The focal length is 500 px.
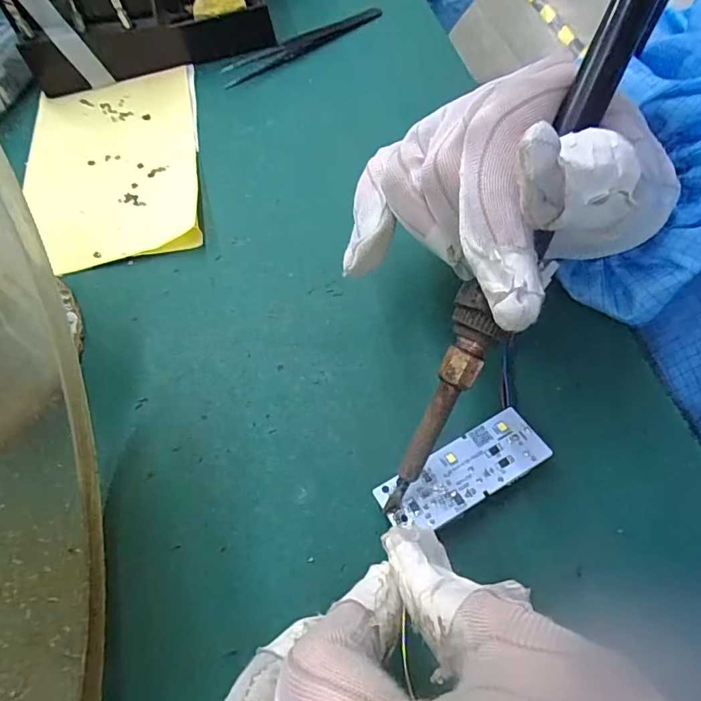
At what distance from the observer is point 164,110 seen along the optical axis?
32.6cm

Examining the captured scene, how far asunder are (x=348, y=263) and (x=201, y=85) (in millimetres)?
240

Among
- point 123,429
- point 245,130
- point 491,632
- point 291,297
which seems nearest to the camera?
point 491,632

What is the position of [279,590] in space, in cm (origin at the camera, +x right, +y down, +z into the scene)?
(-2.5, 8.6, 18.1)

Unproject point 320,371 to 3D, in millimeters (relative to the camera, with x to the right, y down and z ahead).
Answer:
(-14, 9, 224)

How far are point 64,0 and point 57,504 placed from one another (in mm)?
316

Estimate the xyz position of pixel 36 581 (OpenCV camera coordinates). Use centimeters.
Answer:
(-10.1, 7.4, 16.2)

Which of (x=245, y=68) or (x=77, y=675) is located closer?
(x=77, y=675)

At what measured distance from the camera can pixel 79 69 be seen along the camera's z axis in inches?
13.39

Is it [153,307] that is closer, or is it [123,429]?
[123,429]

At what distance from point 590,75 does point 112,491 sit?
0.224 meters

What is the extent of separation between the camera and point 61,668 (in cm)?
15.0

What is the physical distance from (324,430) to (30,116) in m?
0.330

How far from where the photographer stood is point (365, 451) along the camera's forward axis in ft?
0.670

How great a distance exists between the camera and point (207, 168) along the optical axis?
0.299m

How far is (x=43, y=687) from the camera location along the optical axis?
145 millimetres

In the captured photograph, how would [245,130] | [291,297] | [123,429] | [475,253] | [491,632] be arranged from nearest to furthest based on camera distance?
[491,632] < [475,253] < [123,429] < [291,297] < [245,130]

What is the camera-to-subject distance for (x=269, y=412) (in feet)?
0.709

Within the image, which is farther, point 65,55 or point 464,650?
point 65,55

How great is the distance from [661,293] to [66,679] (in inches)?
9.95

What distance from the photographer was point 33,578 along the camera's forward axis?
0.162 meters

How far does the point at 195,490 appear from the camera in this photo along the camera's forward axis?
20.2cm

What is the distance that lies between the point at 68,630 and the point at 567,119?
0.221 meters
